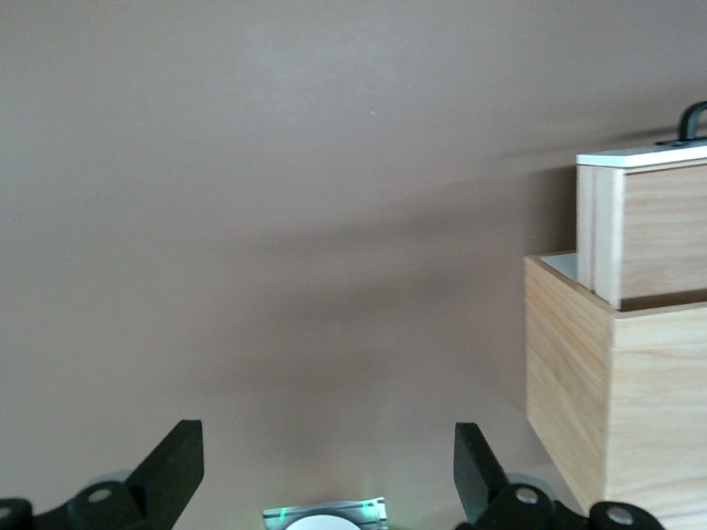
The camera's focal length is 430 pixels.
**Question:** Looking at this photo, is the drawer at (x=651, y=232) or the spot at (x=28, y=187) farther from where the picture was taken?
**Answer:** spot at (x=28, y=187)

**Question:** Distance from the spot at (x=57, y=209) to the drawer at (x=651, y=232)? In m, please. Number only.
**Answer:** 0.664

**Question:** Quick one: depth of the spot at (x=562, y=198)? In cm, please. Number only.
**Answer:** 53.3

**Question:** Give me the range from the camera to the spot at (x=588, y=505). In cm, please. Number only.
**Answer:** 46.1

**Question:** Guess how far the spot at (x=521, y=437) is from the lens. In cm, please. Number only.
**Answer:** 64.6

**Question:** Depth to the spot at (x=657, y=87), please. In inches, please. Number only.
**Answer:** 19.4

